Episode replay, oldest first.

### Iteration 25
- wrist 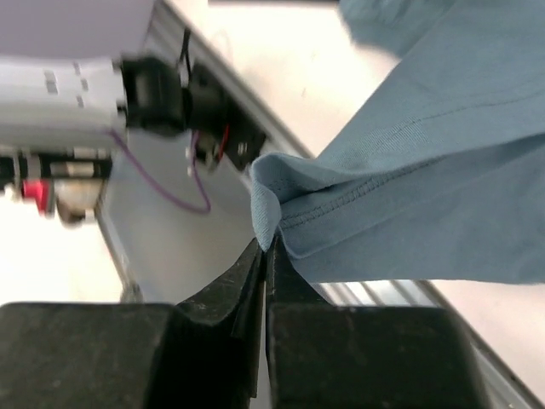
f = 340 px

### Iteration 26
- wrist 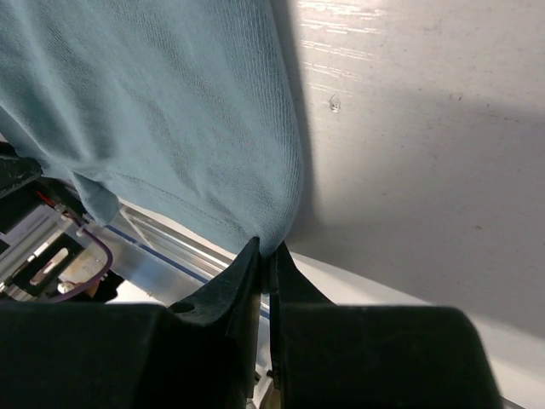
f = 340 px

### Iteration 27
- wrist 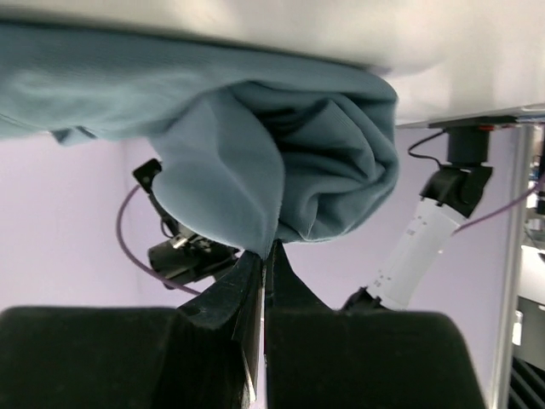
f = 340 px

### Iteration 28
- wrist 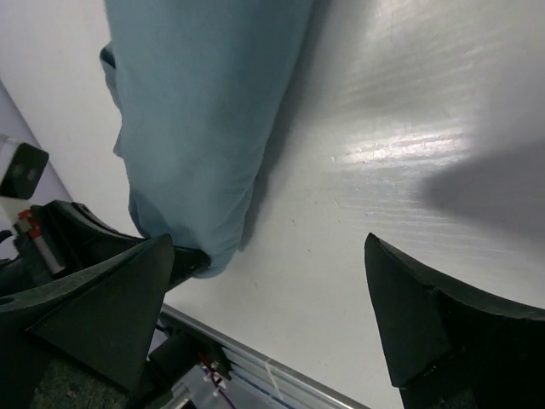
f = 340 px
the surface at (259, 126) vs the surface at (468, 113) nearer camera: The surface at (468, 113)
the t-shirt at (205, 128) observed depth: 17 cm
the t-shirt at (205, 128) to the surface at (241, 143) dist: 2 cm
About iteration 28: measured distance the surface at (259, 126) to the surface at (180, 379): 48 cm
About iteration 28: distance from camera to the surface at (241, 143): 17 cm
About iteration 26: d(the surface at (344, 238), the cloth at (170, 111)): 7 cm
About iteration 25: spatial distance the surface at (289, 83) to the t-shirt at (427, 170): 23 cm
